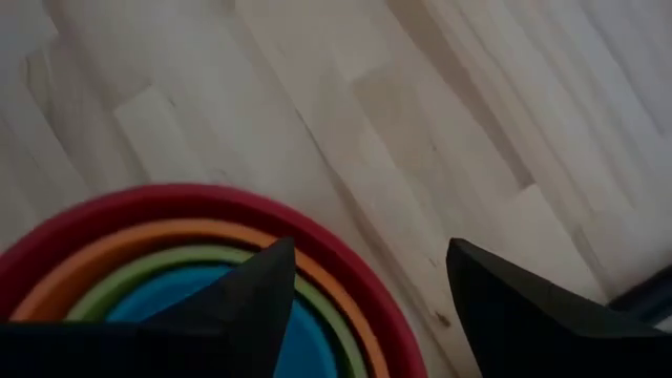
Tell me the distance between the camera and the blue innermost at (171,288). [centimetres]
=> 20.2 cm.
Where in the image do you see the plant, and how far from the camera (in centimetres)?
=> Not in frame.
